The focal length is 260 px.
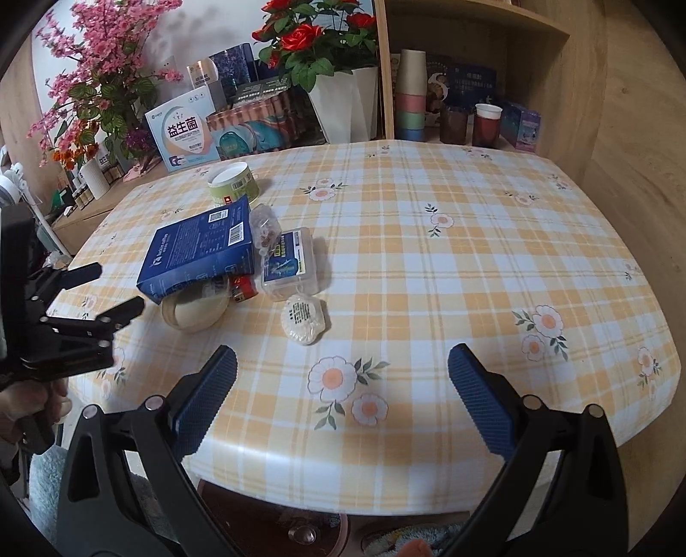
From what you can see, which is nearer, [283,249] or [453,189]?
[283,249]

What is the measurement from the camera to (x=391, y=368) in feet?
0.657

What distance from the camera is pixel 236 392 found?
0.642 ft

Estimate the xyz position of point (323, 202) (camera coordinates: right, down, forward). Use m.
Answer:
(-0.028, -0.102, 0.367)

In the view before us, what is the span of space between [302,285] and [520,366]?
8.35 inches

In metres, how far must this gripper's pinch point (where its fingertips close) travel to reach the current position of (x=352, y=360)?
0.086

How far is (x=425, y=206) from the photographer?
1.114 feet

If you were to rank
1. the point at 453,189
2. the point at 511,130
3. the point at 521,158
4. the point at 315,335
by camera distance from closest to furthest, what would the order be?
the point at 315,335 → the point at 453,189 → the point at 521,158 → the point at 511,130

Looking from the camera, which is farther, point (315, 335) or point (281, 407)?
point (315, 335)

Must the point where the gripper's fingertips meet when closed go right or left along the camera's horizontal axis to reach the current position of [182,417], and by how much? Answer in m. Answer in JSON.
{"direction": "left", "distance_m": 0.050}

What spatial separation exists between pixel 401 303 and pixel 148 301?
31.2cm

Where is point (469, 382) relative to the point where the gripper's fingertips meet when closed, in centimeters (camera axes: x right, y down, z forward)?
(4.6, 0.4, -4.4)

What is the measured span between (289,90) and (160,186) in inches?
16.57

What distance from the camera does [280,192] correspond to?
0.404 meters

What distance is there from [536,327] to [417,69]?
20.60 inches

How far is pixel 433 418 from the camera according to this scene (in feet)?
0.549

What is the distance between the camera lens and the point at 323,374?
203mm

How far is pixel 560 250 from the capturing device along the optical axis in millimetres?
260

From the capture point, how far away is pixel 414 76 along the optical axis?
0.422 meters

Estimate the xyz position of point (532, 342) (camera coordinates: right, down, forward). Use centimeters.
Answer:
(17.3, 6.3, 19.2)

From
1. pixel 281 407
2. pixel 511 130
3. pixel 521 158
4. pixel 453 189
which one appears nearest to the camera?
pixel 281 407

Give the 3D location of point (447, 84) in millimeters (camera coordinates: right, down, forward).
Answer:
(284, -521, 544)

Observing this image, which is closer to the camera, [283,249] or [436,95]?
[283,249]

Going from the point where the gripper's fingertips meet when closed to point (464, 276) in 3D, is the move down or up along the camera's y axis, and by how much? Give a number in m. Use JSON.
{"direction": "up", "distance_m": 0.035}

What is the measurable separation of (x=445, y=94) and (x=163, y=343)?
81.6 cm

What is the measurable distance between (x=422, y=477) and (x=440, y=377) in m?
0.082

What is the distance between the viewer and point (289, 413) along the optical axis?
18.2 cm
